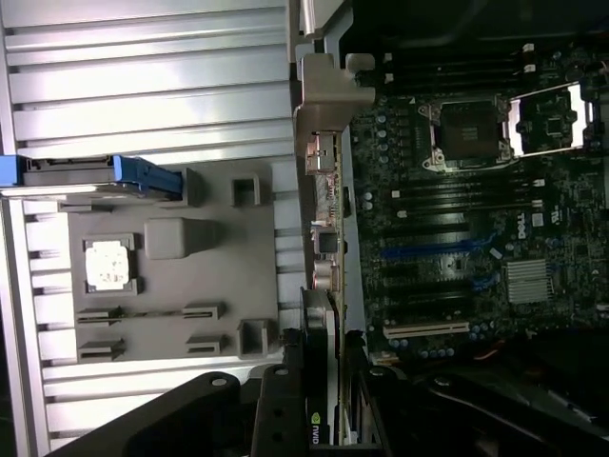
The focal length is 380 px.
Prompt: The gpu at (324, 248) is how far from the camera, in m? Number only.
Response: 0.153

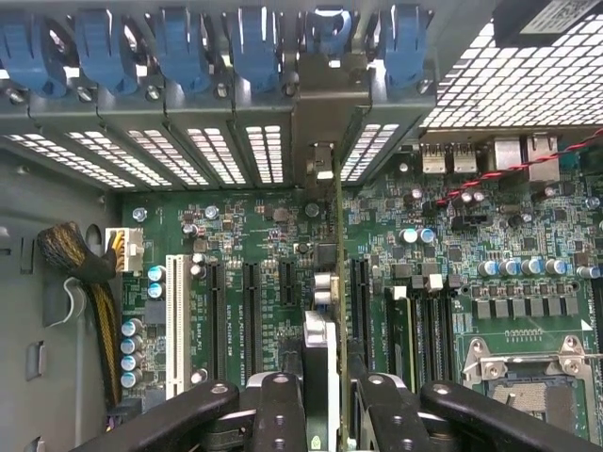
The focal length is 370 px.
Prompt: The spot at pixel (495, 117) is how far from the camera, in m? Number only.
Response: 0.177

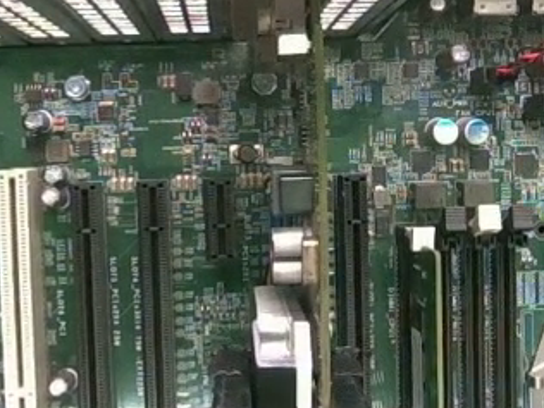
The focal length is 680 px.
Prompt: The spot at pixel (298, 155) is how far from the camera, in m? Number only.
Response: 0.215

